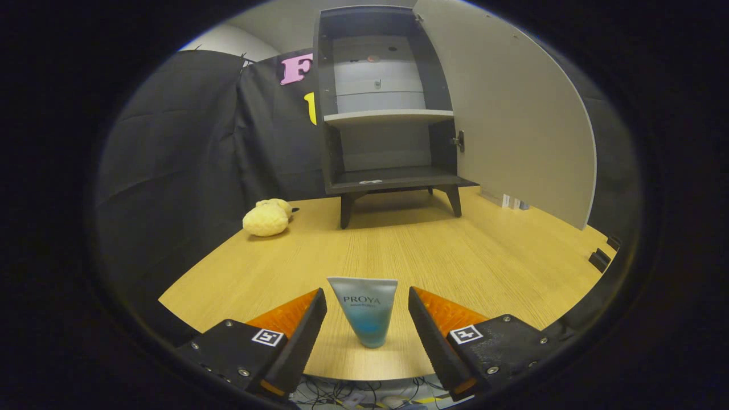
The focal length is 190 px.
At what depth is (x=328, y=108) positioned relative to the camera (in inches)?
17.43

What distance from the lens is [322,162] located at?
408mm

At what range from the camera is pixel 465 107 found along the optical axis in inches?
12.30

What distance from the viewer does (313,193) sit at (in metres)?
0.92

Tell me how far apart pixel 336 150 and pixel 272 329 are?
53.5 cm

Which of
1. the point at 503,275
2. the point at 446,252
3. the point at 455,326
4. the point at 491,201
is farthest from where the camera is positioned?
the point at 491,201

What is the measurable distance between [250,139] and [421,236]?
1023 mm

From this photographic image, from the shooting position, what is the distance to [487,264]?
0.28 meters

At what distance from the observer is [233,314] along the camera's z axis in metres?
0.20

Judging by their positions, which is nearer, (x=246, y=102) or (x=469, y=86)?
(x=469, y=86)

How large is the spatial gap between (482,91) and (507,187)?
218mm

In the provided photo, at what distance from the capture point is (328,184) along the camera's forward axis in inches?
16.84

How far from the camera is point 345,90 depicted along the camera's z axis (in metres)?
0.57

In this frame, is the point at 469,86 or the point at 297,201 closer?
the point at 469,86

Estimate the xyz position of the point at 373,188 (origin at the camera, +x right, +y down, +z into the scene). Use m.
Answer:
(0.010, -0.064, 0.436)

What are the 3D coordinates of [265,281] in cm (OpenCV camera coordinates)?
(-19.9, 15.1, 29.7)

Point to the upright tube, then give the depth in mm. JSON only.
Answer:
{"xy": [364, 310], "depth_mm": 129}

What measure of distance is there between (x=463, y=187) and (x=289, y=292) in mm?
753
